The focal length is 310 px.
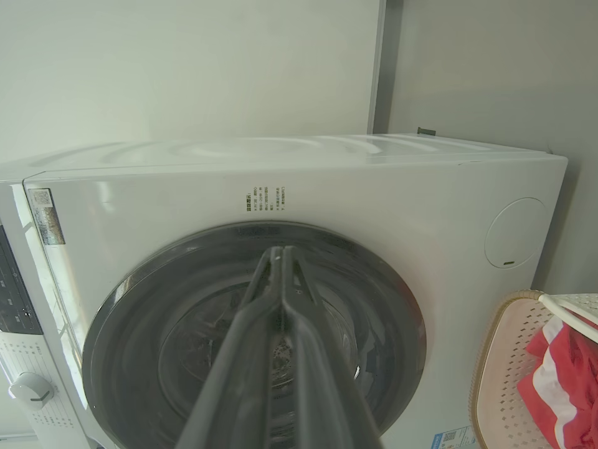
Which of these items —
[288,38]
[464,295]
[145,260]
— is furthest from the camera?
[288,38]

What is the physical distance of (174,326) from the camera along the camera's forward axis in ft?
1.378

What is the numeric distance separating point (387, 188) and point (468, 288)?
216 millimetres

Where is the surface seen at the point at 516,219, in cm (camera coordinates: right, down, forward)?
(31.2, -0.7, 43.9)

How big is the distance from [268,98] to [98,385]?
0.760 m

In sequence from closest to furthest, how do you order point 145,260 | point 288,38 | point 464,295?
point 145,260, point 464,295, point 288,38

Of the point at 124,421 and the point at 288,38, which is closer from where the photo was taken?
the point at 124,421

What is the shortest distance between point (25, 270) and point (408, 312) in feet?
1.705

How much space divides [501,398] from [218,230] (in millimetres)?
498

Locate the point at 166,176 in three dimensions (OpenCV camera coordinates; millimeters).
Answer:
(-149, -53, 348)

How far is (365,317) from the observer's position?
445mm

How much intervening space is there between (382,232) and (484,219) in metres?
0.150

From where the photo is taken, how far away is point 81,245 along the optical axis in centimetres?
35.6

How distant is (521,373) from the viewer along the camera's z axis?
0.443 m

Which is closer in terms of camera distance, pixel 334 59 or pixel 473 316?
pixel 473 316

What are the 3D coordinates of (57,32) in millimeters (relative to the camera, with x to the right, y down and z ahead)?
(-568, -452, 724)

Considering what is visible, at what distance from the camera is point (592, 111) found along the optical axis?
1.375 feet

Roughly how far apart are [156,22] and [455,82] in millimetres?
714

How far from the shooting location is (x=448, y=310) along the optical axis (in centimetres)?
46.8

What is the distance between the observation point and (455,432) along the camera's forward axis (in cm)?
57.9

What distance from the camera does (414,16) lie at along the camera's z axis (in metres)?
0.858

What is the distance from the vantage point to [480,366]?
1.457 feet

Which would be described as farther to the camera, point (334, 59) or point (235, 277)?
point (334, 59)
